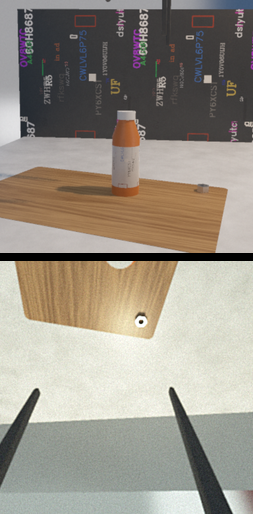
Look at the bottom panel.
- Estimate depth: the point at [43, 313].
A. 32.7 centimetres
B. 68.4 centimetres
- A
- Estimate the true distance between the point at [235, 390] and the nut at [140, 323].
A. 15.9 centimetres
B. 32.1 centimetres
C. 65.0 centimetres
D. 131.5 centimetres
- B
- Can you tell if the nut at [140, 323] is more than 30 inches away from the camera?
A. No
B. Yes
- A
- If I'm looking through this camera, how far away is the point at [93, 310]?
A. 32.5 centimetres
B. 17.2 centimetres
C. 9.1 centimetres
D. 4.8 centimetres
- A
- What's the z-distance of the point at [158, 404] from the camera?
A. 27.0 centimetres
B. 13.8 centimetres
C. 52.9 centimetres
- C
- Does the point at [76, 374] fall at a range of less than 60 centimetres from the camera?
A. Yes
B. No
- A
